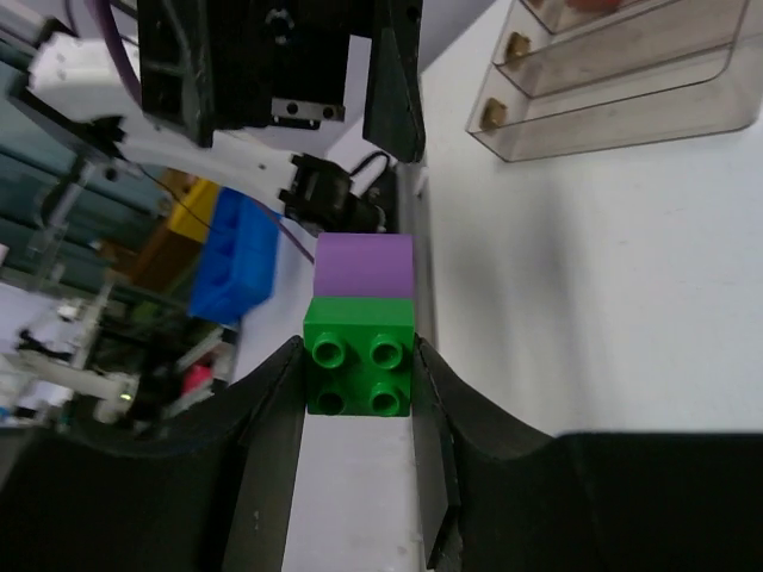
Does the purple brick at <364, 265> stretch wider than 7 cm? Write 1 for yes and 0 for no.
0

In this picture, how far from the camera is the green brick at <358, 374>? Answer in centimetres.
13.5 cm or so.

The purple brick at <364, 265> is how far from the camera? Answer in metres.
Estimated at 0.154 m.

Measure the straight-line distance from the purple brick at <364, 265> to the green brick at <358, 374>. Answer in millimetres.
38 mm or so.

